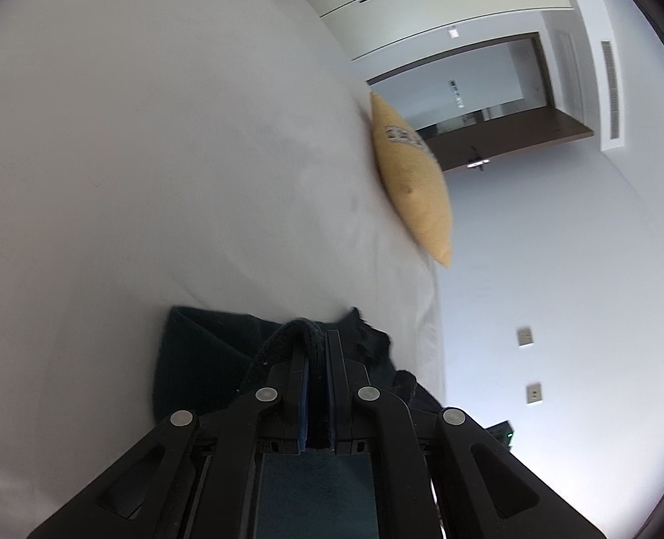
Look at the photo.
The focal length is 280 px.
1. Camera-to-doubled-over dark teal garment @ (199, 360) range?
about 147 mm
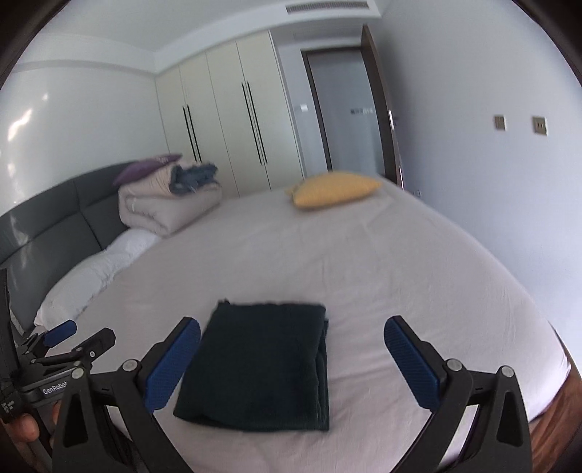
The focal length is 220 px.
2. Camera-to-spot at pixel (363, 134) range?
about 3540 mm
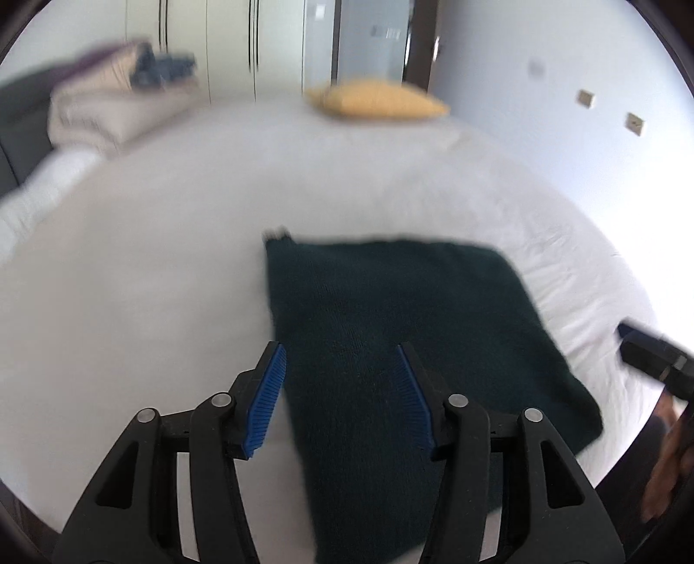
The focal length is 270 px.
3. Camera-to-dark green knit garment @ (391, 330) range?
about 185 mm
